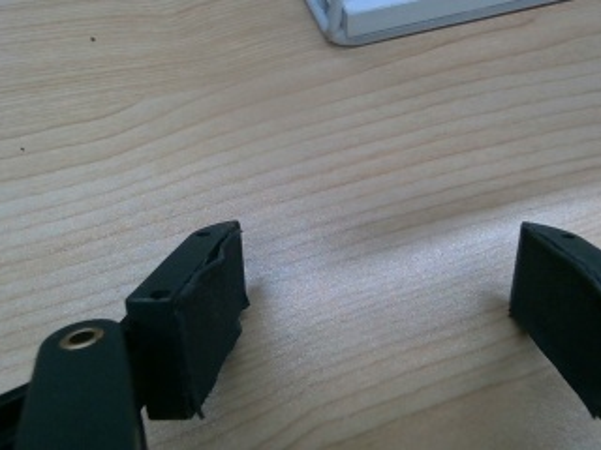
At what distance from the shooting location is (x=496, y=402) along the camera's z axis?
3.56 inches

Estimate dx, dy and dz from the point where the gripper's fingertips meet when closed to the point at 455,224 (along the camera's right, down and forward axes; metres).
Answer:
(0.025, -0.008, 0.002)

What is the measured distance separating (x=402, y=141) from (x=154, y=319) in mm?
96

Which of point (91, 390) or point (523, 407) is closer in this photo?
point (91, 390)

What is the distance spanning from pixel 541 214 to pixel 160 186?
0.115 meters

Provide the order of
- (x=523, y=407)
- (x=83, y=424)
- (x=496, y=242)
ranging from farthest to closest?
1. (x=496, y=242)
2. (x=523, y=407)
3. (x=83, y=424)

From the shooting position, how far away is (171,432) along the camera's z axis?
89mm

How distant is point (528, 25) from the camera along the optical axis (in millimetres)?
155

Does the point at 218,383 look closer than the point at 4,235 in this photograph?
Yes

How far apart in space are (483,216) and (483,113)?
42 millimetres

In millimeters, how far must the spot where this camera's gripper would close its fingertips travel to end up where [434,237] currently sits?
18

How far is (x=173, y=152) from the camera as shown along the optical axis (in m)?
0.136

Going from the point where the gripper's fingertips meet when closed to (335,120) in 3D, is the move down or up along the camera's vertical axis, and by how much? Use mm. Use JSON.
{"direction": "up", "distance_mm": 43}

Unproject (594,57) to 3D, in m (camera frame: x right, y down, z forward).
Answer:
(0.111, -0.064, 0.143)

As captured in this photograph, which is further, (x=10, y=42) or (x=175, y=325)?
(x=10, y=42)

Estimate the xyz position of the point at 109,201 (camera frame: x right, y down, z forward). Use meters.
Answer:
(-0.057, -0.007, 0.128)

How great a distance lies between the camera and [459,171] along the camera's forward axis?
123 mm

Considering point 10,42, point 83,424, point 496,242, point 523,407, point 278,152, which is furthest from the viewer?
point 10,42

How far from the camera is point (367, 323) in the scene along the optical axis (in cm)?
10.3

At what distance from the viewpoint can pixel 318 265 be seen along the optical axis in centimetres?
11.2

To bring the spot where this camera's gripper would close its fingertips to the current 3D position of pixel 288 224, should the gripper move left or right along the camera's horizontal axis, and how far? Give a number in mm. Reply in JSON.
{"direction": "left", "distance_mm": 23}

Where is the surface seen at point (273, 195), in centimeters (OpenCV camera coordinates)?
(-0.8, -0.9, 12.4)

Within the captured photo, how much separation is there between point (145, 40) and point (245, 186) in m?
0.084

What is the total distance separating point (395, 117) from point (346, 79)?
2.5 cm

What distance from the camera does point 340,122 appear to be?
13.6cm

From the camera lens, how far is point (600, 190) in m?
0.115

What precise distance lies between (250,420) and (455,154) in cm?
9.6
